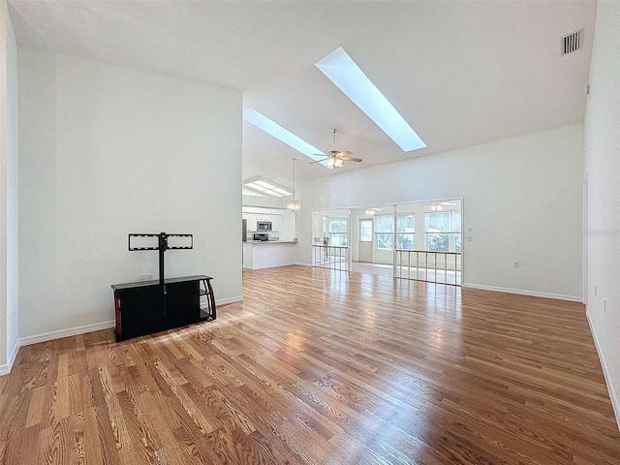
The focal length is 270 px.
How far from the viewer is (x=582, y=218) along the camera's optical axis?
15.0ft

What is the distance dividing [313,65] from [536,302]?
215 inches

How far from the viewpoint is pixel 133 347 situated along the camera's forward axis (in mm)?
2938

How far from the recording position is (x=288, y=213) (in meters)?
11.8

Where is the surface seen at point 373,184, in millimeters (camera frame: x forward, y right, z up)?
(7949, 1868, 1411)

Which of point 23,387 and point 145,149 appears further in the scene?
point 145,149

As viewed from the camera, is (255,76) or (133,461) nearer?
(133,461)

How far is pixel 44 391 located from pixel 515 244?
7084 millimetres

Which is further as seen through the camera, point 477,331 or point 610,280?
point 477,331

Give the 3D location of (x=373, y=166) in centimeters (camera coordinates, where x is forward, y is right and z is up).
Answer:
(791, 186, 194)

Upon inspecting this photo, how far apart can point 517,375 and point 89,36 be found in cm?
555

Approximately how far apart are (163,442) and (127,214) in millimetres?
3005

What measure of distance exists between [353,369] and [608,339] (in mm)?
2074

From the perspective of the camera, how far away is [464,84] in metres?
4.14

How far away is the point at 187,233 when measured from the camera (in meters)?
4.15

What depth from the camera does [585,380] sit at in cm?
225

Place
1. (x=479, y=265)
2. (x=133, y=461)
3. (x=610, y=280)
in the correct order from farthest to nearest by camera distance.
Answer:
1. (x=479, y=265)
2. (x=610, y=280)
3. (x=133, y=461)

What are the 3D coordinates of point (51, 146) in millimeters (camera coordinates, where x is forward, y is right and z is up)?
(3180, -3040, 1009)

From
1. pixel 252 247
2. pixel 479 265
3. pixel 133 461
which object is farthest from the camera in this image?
pixel 252 247

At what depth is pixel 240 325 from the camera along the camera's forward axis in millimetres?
3607

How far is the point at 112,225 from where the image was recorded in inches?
140

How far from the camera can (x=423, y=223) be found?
31.6ft

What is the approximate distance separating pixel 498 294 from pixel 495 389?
3.95 meters
